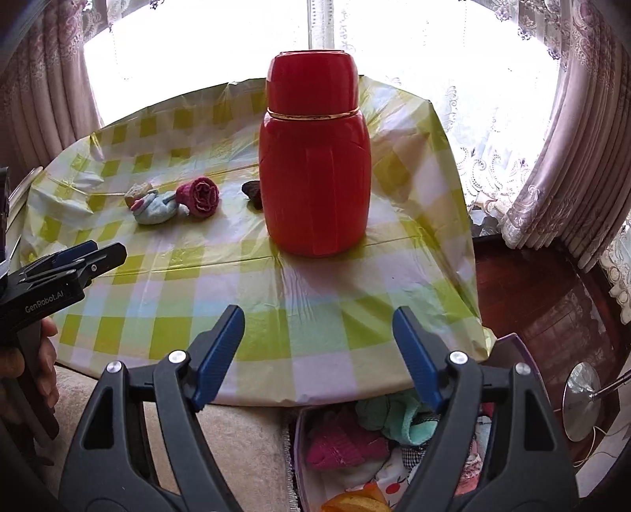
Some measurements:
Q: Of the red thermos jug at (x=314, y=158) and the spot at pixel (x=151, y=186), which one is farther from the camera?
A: The spot at pixel (x=151, y=186), I'd say.
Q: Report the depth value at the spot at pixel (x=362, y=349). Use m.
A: I'd estimate 0.218 metres.
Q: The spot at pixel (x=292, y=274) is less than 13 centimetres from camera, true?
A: No
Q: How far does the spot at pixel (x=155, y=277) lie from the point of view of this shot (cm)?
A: 28.1 centimetres or so.
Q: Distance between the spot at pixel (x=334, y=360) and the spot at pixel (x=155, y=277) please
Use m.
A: approx 0.261 metres
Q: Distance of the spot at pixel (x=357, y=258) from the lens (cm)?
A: Somewhere near 29.6 centimetres.
